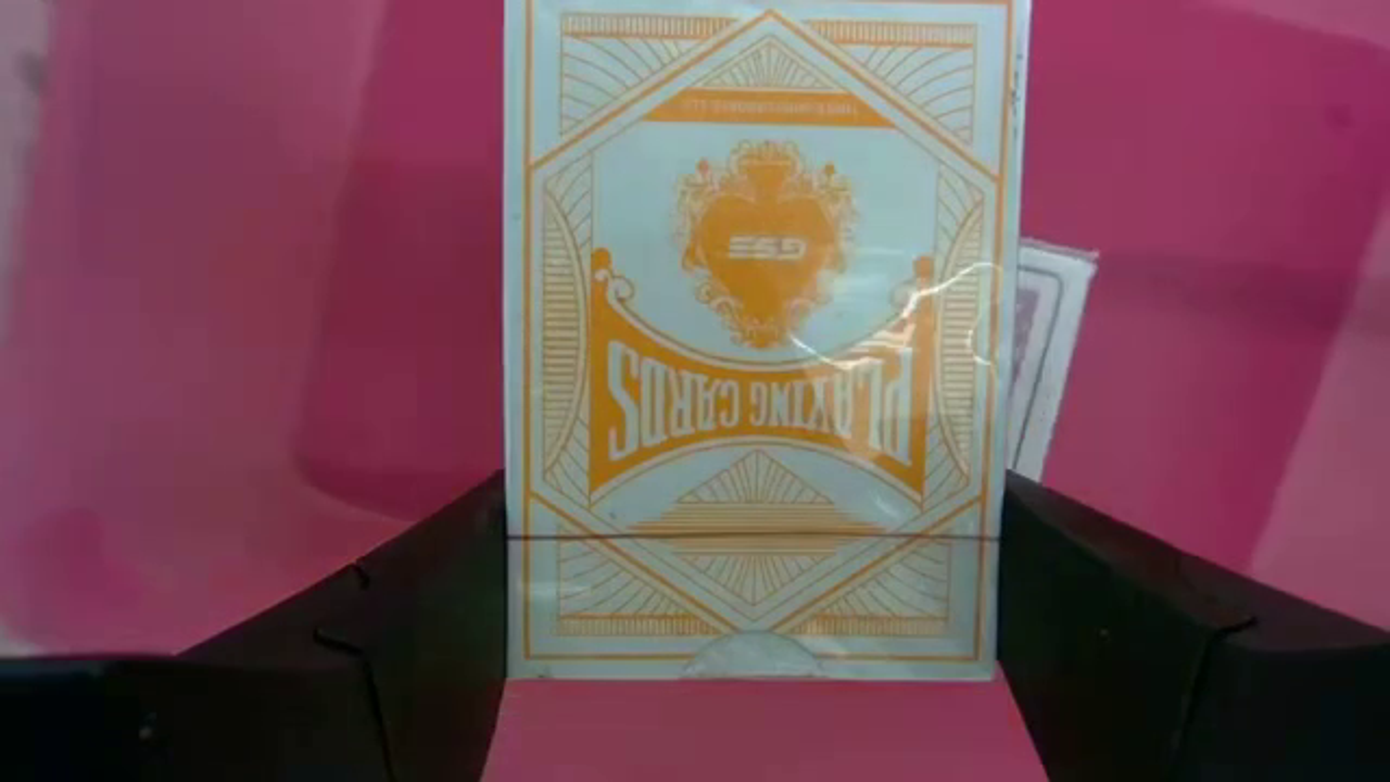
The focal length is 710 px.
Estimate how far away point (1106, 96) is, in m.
0.161
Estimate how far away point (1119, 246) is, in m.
0.164
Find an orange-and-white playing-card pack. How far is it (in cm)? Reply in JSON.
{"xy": [759, 305], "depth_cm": 8.9}
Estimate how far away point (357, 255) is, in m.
0.171
